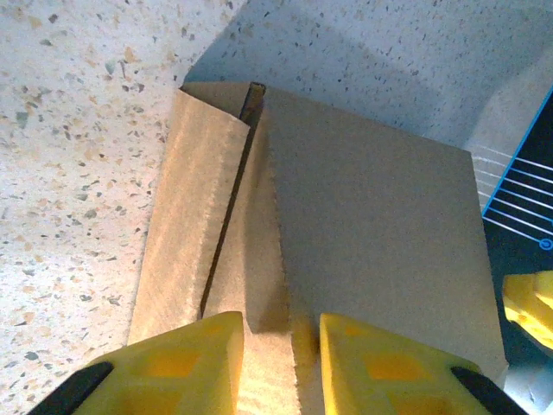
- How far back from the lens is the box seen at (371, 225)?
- 4.8 inches.
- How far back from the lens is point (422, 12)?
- 7.5 inches.
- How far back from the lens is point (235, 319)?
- 3.3 inches.
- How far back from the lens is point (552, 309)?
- 8.8 inches.
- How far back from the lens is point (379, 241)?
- 4.9 inches.
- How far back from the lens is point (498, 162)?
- 18.0 inches.
